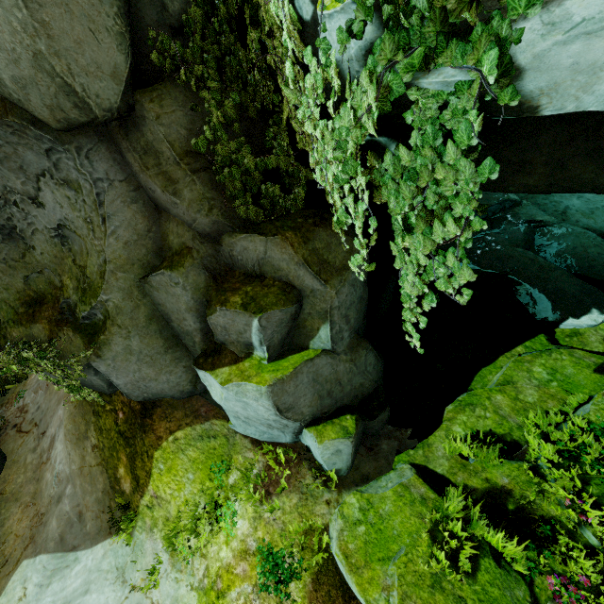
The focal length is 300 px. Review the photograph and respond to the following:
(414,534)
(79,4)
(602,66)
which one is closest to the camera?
(602,66)

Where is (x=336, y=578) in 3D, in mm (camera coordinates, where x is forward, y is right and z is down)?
(5168, 589, 4740)

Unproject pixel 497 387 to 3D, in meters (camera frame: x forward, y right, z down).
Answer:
(7.25, 4.70, 2.05)

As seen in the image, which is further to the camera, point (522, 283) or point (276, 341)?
point (522, 283)

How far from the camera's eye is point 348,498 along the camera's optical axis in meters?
5.64

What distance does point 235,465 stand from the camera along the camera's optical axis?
21.7 ft

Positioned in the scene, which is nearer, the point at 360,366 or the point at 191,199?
the point at 191,199

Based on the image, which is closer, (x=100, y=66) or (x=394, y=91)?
(x=394, y=91)

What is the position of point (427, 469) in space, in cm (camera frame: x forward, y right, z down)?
(629, 262, 349)

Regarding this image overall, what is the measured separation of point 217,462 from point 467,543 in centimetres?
498

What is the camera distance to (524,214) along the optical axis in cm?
1270

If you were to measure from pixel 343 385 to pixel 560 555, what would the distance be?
4.30 metres

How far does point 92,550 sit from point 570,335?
1347 centimetres

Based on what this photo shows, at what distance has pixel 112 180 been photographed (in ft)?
18.2

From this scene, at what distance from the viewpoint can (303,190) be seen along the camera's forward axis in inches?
229

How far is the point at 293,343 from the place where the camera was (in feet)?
19.6

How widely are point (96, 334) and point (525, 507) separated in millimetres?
8889

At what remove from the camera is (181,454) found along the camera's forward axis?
680cm

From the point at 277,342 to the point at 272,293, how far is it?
3.21 ft

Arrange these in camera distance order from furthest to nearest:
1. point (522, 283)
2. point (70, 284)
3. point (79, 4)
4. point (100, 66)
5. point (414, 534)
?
1. point (522, 283)
2. point (70, 284)
3. point (414, 534)
4. point (100, 66)
5. point (79, 4)

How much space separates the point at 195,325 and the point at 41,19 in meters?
4.68

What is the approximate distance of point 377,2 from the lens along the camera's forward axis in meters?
2.35

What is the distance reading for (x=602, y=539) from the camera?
4746mm
